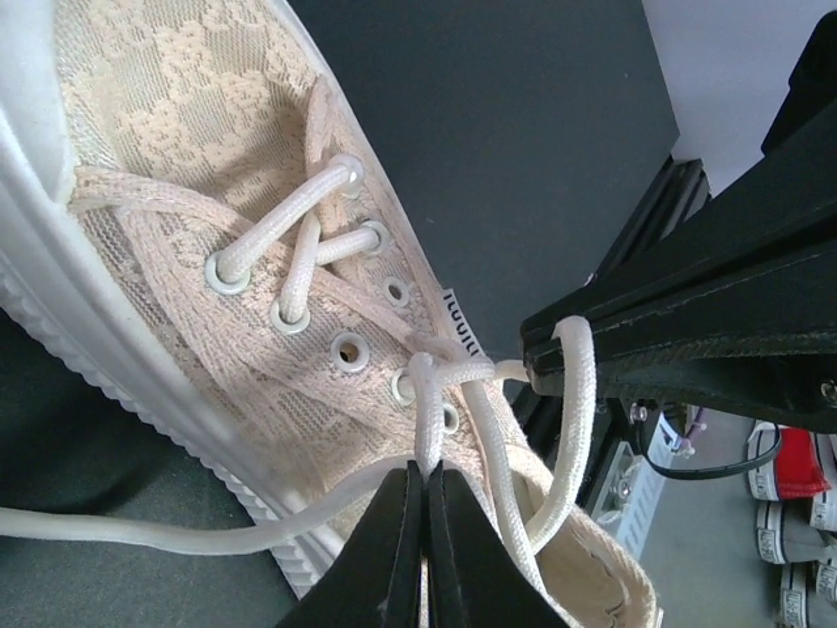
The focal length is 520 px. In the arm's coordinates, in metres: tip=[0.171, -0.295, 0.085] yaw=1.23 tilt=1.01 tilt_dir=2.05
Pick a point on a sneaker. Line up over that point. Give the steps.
Sneaker: pixel (211, 249)
Where the gripper would land: (359, 488)
Gap right in the picture ≈ -0.032 m
Gap up in the picture ≈ 0.047 m
Picture right, in the arm's axes = (cos(yaw), sin(yaw)) = (cos(1.23), sin(1.23)) = (0.334, 0.942)
Picture up, in the arm's axes = (-sin(yaw), cos(yaw)) = (-0.942, 0.334)
Move = gap right × picture right + gap up × picture up = -0.032 × (0.334, 0.942) + 0.047 × (-0.942, 0.334) = (-0.055, -0.014) m
Target = tip + move = (0.171, -0.295) + (-0.055, -0.014) = (0.116, -0.309) m
Length of the move = √((-0.055)² + (-0.014)²) = 0.057 m
Already lined up (within 0.02 m)? 0.057 ≥ 0.02, so no
